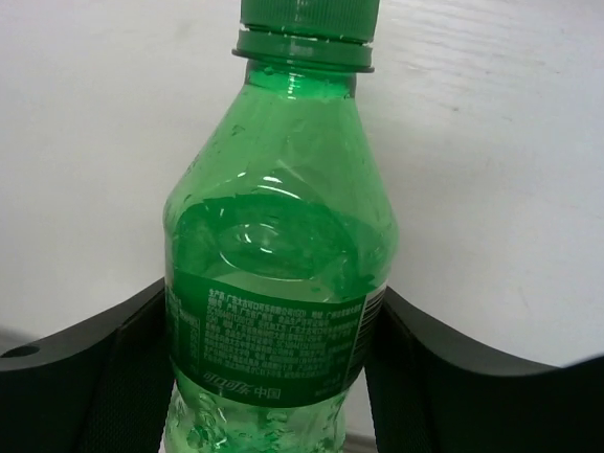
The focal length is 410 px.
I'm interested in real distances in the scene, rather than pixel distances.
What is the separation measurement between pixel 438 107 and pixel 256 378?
0.444 feet

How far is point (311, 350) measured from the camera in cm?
9.5

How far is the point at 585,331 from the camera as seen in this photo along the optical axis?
0.676ft

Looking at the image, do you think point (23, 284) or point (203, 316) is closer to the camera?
point (203, 316)

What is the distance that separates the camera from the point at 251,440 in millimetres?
107

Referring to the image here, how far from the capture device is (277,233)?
3.49 inches

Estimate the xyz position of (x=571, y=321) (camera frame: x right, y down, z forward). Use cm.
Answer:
(13.4, 4.7, 20.5)

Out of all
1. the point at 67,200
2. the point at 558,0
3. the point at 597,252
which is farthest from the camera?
the point at 67,200

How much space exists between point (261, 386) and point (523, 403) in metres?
0.064

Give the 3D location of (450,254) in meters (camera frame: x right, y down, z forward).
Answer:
(0.072, 0.014, 0.199)

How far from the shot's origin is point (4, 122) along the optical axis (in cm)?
19.9

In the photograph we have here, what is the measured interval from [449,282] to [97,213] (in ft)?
0.604

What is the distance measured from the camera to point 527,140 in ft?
0.578

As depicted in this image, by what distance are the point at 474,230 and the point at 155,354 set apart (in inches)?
5.91

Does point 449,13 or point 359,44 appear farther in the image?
point 449,13

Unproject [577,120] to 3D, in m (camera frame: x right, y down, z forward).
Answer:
(0.113, -0.044, 0.171)

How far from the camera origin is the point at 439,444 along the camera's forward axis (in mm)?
70

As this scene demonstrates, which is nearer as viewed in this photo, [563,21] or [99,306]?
[563,21]

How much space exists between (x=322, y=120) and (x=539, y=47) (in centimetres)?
12.2

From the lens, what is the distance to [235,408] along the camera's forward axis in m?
0.102

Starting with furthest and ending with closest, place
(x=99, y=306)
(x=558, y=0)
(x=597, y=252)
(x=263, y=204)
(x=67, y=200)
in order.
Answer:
1. (x=99, y=306)
2. (x=67, y=200)
3. (x=597, y=252)
4. (x=558, y=0)
5. (x=263, y=204)

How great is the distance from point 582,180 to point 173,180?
0.186 m

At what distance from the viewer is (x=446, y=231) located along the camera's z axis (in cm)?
19.5
